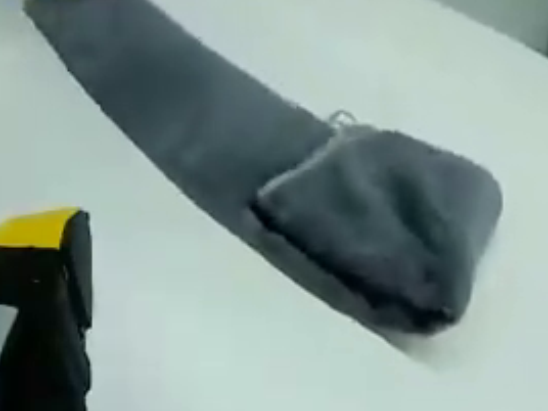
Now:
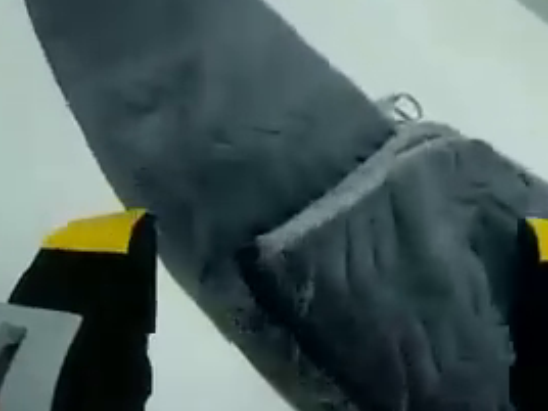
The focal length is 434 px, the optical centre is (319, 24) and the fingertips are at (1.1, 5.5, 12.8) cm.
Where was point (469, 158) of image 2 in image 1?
[384, 142]
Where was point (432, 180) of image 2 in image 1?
[356, 155]
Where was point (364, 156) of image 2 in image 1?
[314, 147]
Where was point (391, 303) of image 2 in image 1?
[334, 216]
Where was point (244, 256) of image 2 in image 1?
[252, 203]
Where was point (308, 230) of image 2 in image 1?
[281, 183]
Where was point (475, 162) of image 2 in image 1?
[390, 144]
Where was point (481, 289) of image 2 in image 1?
[390, 207]
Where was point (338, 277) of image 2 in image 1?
[301, 204]
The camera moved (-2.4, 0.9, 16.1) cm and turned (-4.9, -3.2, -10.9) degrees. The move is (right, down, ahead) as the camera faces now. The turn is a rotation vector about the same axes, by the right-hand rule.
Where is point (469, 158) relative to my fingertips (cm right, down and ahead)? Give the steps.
Same point in image 1: (384, 142)
Lens distortion: too large to triangulate
Estimated depth ≈ 21.5 cm
Right of the camera ≈ 8.0 cm
Down from the camera ≈ 7.2 cm
From the fingertips = (right, down, depth) - fingertips = (8.0, 7.2, 21.5) - (1.1, 5.5, 12.8) = (6.9, 1.7, 8.7) cm
Between the fingers? no
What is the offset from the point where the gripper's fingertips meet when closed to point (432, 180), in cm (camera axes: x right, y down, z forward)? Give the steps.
Same point in image 1: (356, 155)
Lens distortion: too large to triangulate
Estimated depth ≈ 19.3 cm
Right of the camera ≈ 5.4 cm
Down from the camera ≈ 7.5 cm
From the fingertips = (right, down, depth) - fingertips = (5.4, 7.5, 19.3) - (1.1, 5.5, 12.8) = (4.3, 2.0, 6.5) cm
Between the fingers? no
